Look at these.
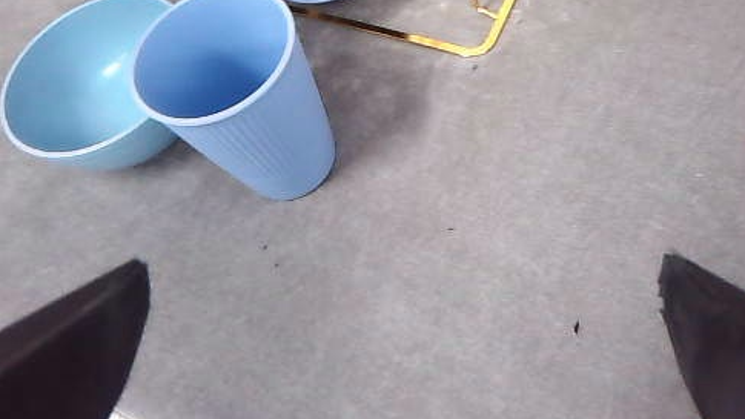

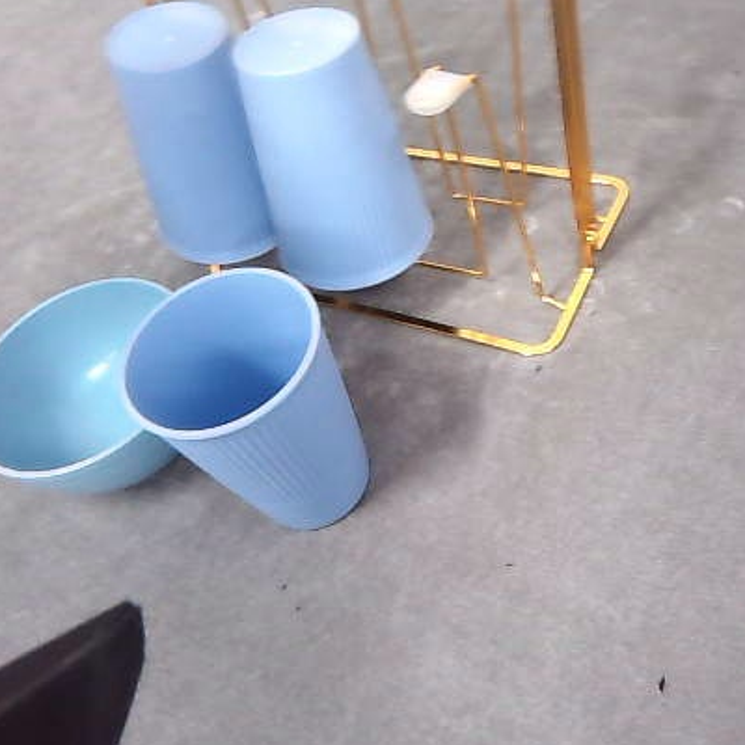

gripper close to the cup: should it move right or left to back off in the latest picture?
right
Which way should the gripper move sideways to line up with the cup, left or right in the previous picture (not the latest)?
left
